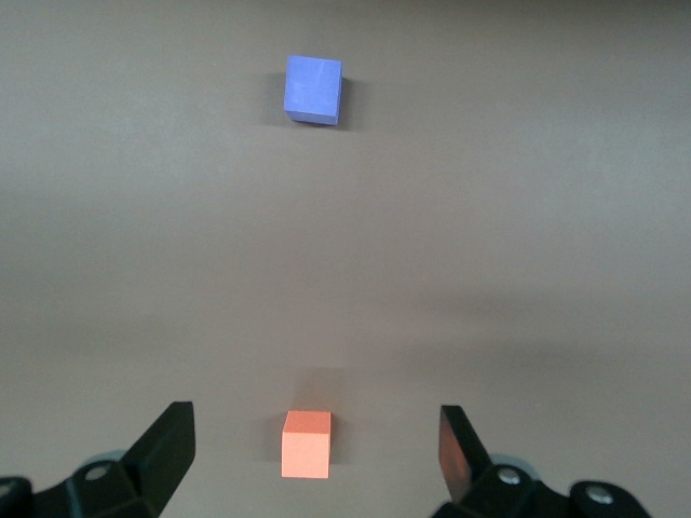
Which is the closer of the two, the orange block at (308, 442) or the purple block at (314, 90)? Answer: The closer one is the purple block.
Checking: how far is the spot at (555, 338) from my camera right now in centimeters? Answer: Looks like 56.7 cm.
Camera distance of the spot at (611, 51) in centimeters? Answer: Roughly 51.2 cm.
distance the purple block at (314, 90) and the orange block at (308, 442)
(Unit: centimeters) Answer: About 42.9 cm apart.
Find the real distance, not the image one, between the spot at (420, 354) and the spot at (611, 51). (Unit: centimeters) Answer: 45.3 cm or so.
